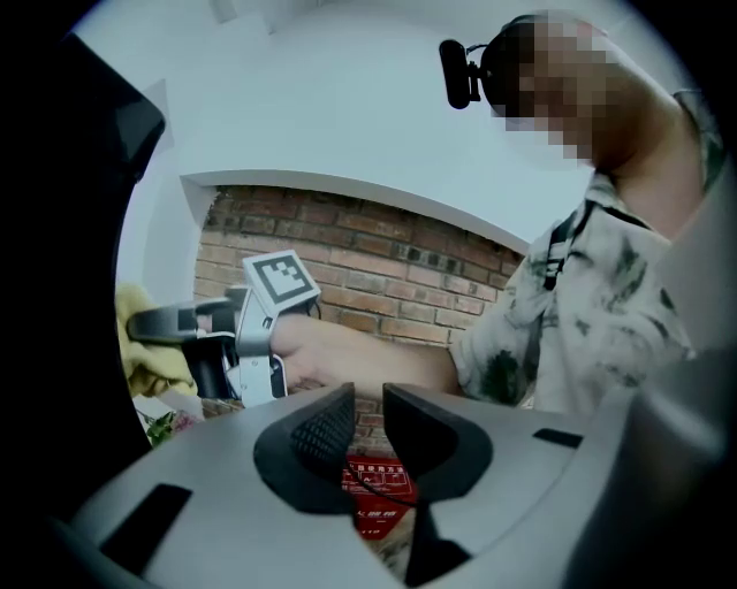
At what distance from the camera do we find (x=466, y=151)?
35.0 centimetres

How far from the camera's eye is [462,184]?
0.362 m

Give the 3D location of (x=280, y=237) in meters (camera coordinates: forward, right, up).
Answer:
(0.479, -0.266, 0.176)

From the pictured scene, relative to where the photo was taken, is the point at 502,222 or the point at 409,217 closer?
the point at 502,222

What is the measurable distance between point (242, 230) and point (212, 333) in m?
0.498

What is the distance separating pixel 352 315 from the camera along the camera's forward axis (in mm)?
515

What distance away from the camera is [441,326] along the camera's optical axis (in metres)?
0.546

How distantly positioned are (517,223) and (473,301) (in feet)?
0.947

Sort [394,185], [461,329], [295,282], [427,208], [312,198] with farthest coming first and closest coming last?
[461,329]
[312,198]
[427,208]
[394,185]
[295,282]

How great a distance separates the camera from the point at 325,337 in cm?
18.2

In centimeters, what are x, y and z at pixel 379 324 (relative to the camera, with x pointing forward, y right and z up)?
(52.4, 3.3, -9.0)

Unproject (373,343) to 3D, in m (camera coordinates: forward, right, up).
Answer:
(0.202, 0.006, -0.057)

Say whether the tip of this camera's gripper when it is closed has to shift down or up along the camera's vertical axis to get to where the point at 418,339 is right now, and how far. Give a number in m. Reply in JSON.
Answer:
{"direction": "down", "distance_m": 0.090}

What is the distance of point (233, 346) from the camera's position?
12.9 centimetres

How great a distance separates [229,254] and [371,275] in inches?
18.18

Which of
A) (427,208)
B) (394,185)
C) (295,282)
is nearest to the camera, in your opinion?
(295,282)

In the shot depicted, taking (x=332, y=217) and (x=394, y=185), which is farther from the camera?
(x=332, y=217)

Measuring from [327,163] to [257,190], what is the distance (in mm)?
300

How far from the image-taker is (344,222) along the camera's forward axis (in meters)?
0.496

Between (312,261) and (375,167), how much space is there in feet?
1.001

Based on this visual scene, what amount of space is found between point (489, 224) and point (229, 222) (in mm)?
786

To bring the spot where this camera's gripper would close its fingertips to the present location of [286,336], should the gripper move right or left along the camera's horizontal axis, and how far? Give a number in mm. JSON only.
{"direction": "left", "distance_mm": 88}

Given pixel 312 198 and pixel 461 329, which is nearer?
pixel 312 198

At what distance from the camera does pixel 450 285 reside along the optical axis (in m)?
0.540

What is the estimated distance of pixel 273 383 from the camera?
140 mm

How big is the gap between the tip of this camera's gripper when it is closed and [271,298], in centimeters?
11.6

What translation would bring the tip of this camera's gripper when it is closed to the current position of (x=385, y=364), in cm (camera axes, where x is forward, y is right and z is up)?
(8.2, 1.1, -2.6)
